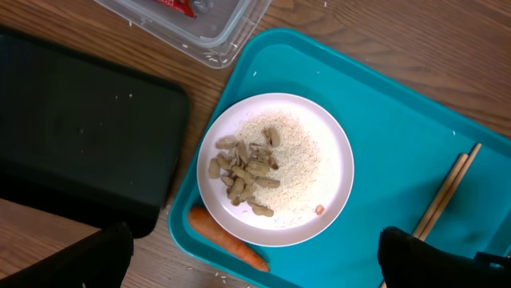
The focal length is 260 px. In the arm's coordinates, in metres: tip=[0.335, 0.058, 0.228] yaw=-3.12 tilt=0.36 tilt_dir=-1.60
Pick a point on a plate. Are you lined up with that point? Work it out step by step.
Plate: pixel (320, 160)
Spot straight below the gripper: (252, 155)
Gap right in the image ~ 0.085 m
Gap up in the image ~ -0.007 m
Image right, in the arm's axes = (cos(yaw), sin(yaw)) = (cos(-3.12), sin(-3.12)) = (-1.000, -0.022)
Image up, in the arm's axes = (-sin(yaw), cos(yaw)) = (0.022, -1.000)
Move = gap right * image right + gap up * image up = 0.085 * (-1.000, -0.022) + (-0.007) * (0.022, -1.000) = (-0.085, 0.005) m
Target = tip + move = (0.335, 0.058) + (-0.085, 0.005) = (0.250, 0.063) m
Distance to move = sqrt((-0.085)**2 + 0.005**2) = 0.085 m
Lined up (within 0.02 m)? 0.085 >= 0.02, so no
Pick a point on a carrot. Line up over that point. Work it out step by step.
Carrot: pixel (227, 245)
Spot straight below the gripper: (252, 155)
Gap right in the image ~ -0.028 m
Gap up in the image ~ -0.110 m
Image right, in the arm's axes = (cos(yaw), sin(yaw)) = (cos(-3.12), sin(-3.12)) = (-1.000, -0.022)
Image up, in the arm's axes = (-sin(yaw), cos(yaw)) = (0.022, -1.000)
Move = gap right * image right + gap up * image up = -0.028 * (-1.000, -0.022) + (-0.110) * (0.022, -1.000) = (0.026, 0.111) m
Target = tip + move = (0.335, 0.058) + (0.026, 0.111) = (0.361, 0.169) m
Distance to move = sqrt(0.026**2 + 0.111**2) = 0.114 m
Lined up to begin with (within 0.02 m)? 0.114 >= 0.02, so no
